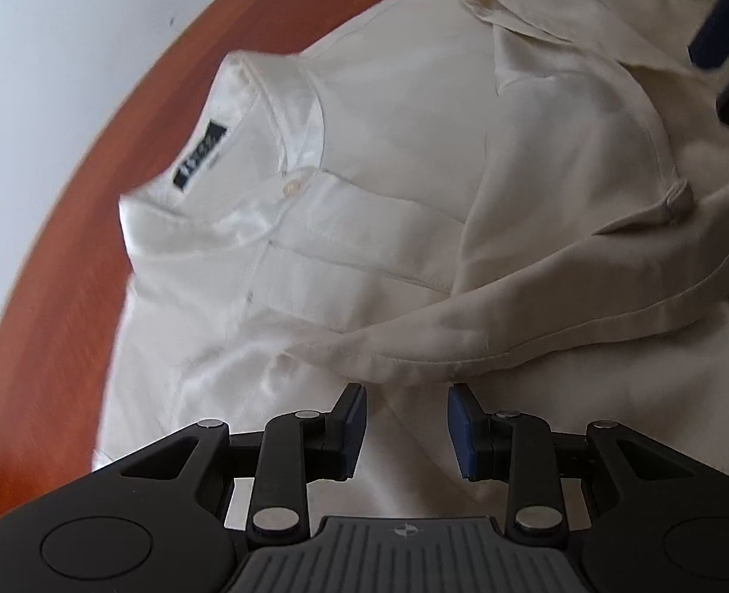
Q1. Determine whether pixel (50, 189) or pixel (381, 422) is closer to the camera.
1. pixel (381, 422)
2. pixel (50, 189)
A1. 1.

Q2. Tell me: pixel (74, 112) or pixel (545, 225), which is nearer the camera?
1. pixel (74, 112)
2. pixel (545, 225)
A2. 2.

Q3. Okay, pixel (235, 299) versus pixel (703, 130): which one's closer to the camera?
1. pixel (703, 130)
2. pixel (235, 299)
A3. 1.

Q4. Camera distance of pixel (575, 151)?
1. 633 mm
2. 183 mm
3. 340 mm
A4. 2.

Q5. Pixel (545, 225) and pixel (235, 299): distance?
1. 309 mm
2. 1125 mm
3. 590 mm
4. 162 mm
A5. 4.

